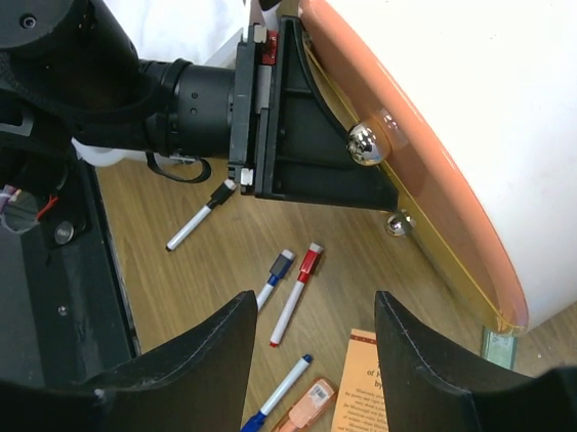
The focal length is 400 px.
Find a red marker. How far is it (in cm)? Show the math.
Location: (313, 255)
Opposite edges: (274, 346), (317, 244)
Size in the image = sqrt((317 - 274)**2 + (346 - 244)**2) = 111 px
Actual size ~ 11.1 cm
Distance from the camera = focal length * actual size / size in the image = 400 * 11.1 / 111 = 40.0 cm
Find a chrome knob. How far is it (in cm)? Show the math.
Location: (367, 143)
Opposite edges: (356, 124), (378, 162)
Size in the image = sqrt((378 - 356)**2 + (162 - 124)**2) = 44 px
Actual size ~ 2.1 cm
Distance from the camera = focal length * actual size / size in the image = 400 * 2.1 / 44 = 19.1 cm
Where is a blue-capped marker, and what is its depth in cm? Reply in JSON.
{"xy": [249, 430], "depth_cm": 38.9}
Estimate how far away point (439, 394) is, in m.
0.061
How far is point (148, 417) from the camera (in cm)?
6.2
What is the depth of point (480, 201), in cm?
14.7
